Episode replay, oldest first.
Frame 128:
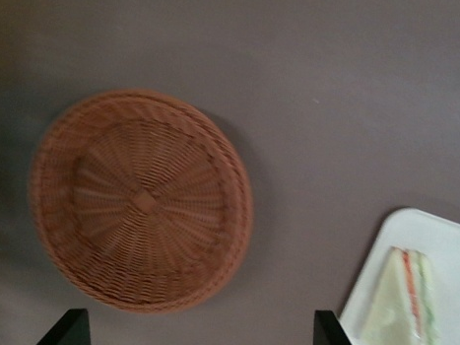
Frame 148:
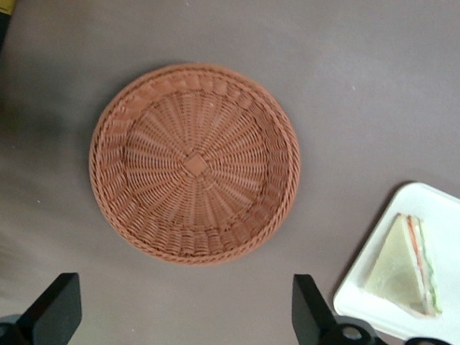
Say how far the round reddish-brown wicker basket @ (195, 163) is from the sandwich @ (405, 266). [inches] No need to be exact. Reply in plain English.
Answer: Roughly 14 inches.
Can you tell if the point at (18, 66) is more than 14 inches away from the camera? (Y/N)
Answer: Y
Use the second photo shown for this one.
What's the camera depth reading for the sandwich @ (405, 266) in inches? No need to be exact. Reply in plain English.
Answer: That's 22 inches.
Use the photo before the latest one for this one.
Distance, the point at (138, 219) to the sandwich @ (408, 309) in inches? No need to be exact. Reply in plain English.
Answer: roughly 14 inches
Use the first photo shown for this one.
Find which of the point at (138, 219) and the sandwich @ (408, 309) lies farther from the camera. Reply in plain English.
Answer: The point at (138, 219), by depth.
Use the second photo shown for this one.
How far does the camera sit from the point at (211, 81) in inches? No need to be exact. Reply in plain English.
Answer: 19 inches.
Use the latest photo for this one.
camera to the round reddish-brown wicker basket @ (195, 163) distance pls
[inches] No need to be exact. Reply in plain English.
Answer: The round reddish-brown wicker basket @ (195, 163) sits about 21 inches away.
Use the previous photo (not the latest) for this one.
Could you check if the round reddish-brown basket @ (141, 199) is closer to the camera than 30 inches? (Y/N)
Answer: Y
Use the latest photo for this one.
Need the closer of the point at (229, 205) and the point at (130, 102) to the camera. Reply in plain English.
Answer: That's the point at (130, 102).
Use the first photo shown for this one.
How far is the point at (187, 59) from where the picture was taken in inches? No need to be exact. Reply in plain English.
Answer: Somewhere near 19 inches.
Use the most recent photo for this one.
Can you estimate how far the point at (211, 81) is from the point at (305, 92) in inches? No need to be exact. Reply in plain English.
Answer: Just about 6 inches.
